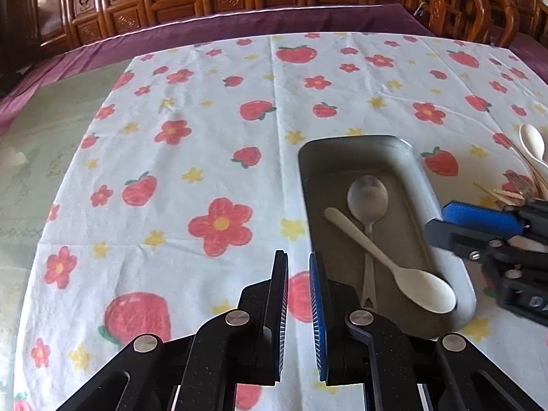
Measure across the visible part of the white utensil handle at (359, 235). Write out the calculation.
Real size: about 9.2 cm
Edge pixels: (325, 208), (398, 266)
Size in pixels = sqrt((398 - 325)^2 + (266 - 208)^2) = 93 px
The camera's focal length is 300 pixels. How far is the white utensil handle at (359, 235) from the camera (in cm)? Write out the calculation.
Distance from the camera = focal length * real size / size in pixels = 300 * 9.2 / 93 = 29.7 cm
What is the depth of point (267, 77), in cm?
48.5
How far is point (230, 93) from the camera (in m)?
0.46
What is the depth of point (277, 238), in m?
0.29
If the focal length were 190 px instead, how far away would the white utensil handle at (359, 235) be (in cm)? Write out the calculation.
Distance from the camera = focal length * real size / size in pixels = 190 * 9.2 / 93 = 18.8 cm
